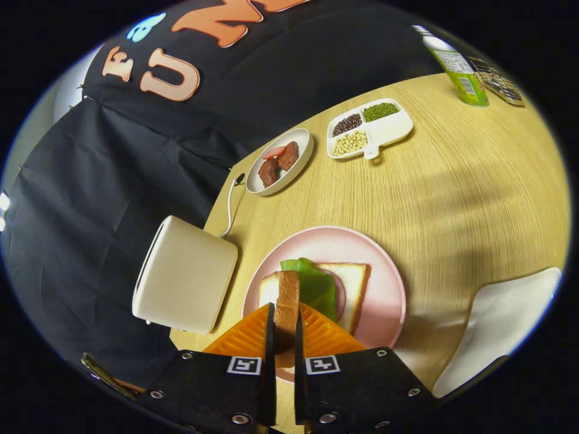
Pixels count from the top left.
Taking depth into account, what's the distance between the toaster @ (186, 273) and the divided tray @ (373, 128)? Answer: 413 millimetres
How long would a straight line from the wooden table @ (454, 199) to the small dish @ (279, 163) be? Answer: 367 millimetres
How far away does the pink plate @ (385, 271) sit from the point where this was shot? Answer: 156 millimetres
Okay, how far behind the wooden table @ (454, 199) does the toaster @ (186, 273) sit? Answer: 128 millimetres
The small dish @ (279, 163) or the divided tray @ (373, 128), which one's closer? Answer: the divided tray
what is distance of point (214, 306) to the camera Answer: 302 millimetres
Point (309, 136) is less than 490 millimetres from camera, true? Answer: yes
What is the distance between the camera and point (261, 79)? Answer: 503 millimetres
